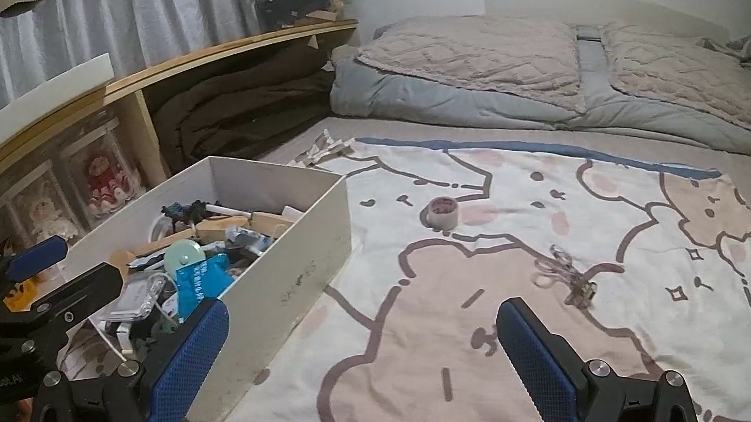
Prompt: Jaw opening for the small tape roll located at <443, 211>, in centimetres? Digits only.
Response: 4.5

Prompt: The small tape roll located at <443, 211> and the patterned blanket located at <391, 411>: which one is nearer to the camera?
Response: patterned blanket

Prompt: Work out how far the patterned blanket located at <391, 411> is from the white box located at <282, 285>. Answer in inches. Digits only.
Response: 6.0

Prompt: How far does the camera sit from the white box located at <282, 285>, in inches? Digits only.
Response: 11.5

